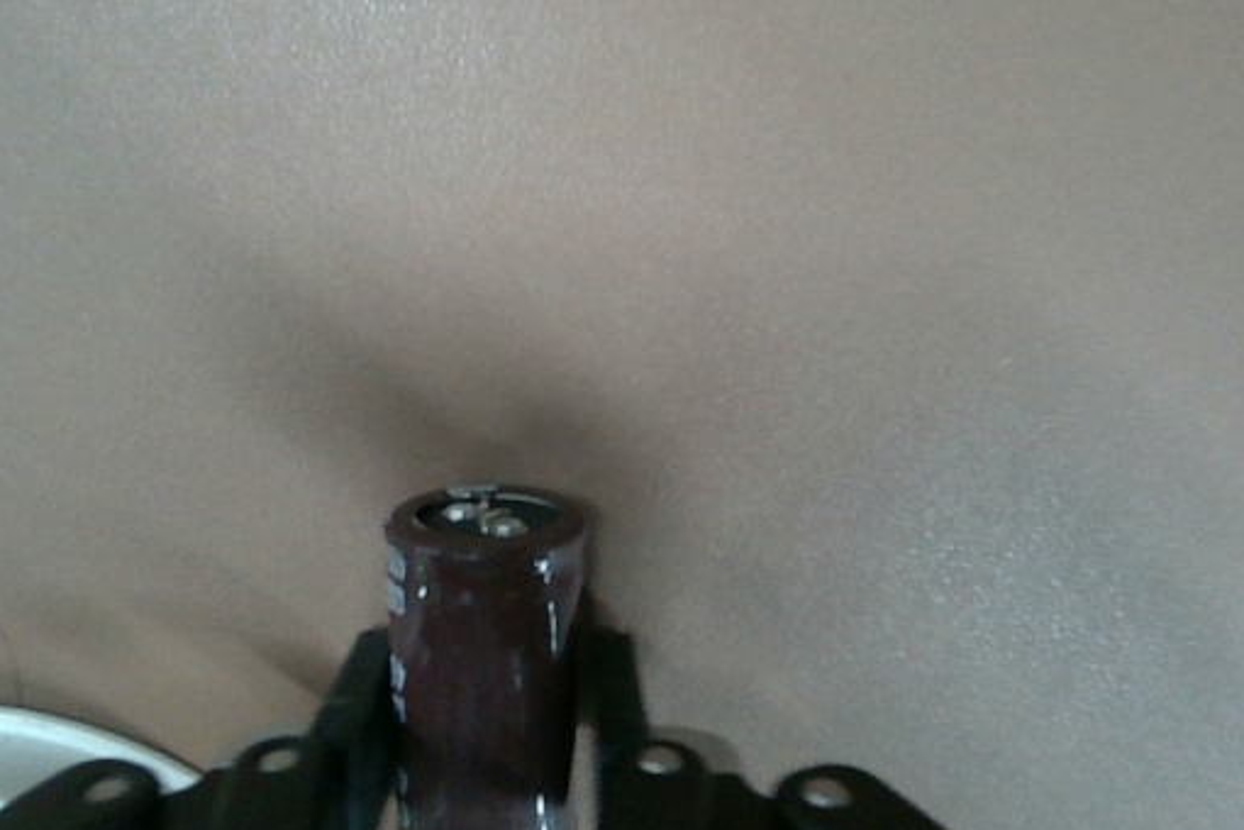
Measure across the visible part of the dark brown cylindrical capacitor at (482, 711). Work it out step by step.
Real size ~ 2.6 cm
Endpoints: (396, 711), (576, 711)
Size in the image = 576 - 396 = 180 px
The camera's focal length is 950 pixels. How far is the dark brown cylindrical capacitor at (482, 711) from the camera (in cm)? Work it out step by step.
Distance = focal length * real size / size in the image = 950 * 2.6 / 180 = 13.7 cm
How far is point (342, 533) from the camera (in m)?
0.157
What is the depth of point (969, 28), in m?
0.143
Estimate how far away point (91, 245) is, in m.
0.149
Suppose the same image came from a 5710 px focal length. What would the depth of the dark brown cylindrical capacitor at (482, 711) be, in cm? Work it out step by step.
Distance = focal length * real size / size in the image = 5710 * 2.6 / 180 = 82.5 cm
